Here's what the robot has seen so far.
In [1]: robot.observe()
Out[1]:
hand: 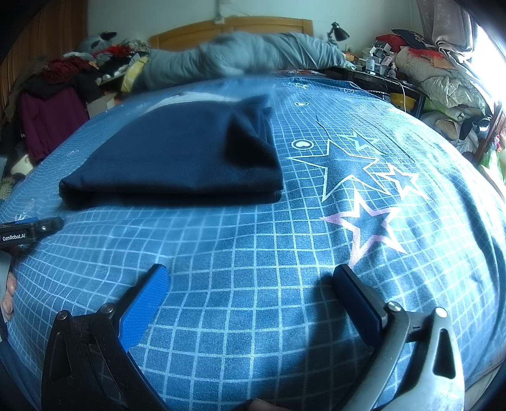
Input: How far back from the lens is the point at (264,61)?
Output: Around 36.3 inches
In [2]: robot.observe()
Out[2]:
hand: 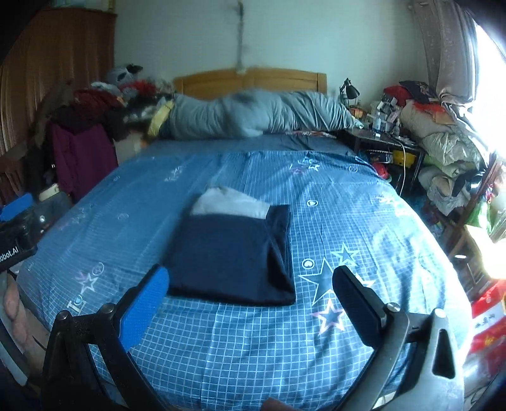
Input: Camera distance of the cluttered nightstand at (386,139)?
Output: Around 42.4 inches
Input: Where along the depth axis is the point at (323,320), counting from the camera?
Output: Around 11.4 inches
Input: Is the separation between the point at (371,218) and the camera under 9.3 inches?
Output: No
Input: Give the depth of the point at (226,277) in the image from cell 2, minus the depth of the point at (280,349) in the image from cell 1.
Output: 10.4 inches
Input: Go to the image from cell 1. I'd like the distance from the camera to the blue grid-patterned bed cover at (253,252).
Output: Around 4.9 inches
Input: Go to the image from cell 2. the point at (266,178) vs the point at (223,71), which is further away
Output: The point at (223,71)
